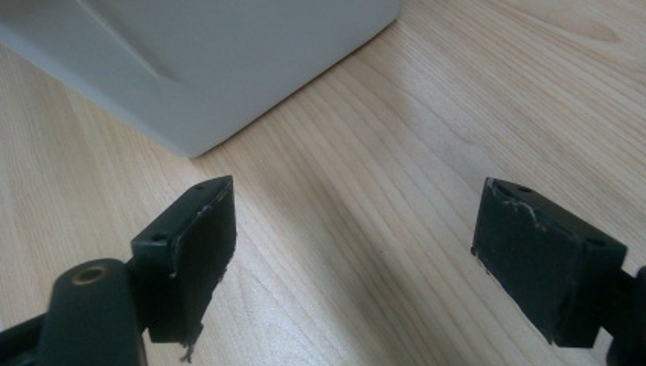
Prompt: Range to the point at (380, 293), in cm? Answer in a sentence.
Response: The point at (380, 293) has a depth from the camera of 14.8 centimetres.

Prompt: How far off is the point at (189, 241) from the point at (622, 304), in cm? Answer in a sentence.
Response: The estimated distance from the point at (189, 241) to the point at (622, 304) is 8.6 centimetres.

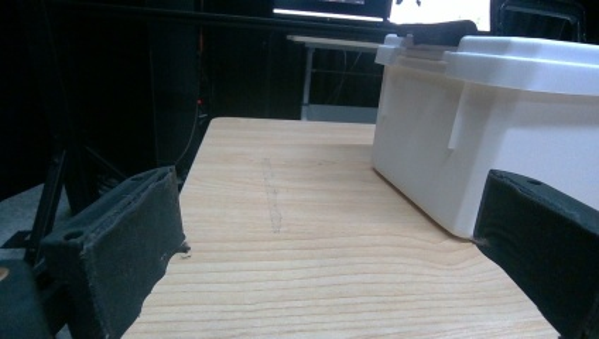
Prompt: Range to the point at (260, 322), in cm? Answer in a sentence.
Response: The point at (260, 322) has a depth from the camera of 15.6 centimetres.

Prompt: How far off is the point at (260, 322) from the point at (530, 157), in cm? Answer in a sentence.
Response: The estimated distance from the point at (260, 322) to the point at (530, 157) is 20.4 centimetres.

